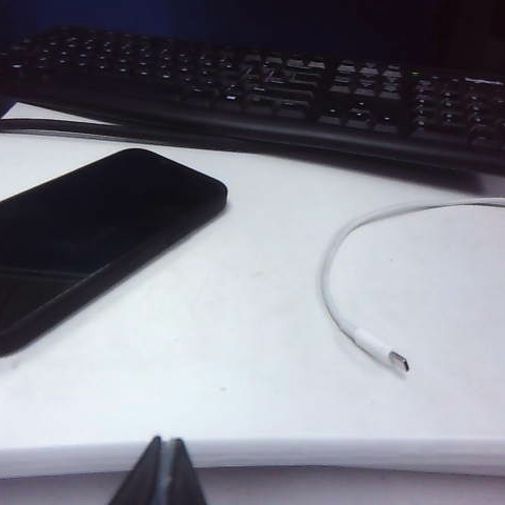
1. Quick one: lateral offset from the jaws to the black keyboard near x=419, y=116?
[a] left 15 centimeters [b] right 15 centimeters
b
2. Quick one: lateral offset from the jaws to the black phone near x=2, y=273?
[a] left 8 centimeters [b] right 8 centimeters
a
3. How far in front of the tool tip does the black phone near x=2, y=273 sit along the tool axis, ignoring sideways offset?
[a] 6 centimeters [b] 11 centimeters [c] 2 centimeters [d] 4 centimeters
b
4. tcp to the black keyboard near x=419, y=116 along the approach axis, how far
[a] 28 centimeters [b] 9 centimeters [c] 16 centimeters [d] 5 centimeters
a
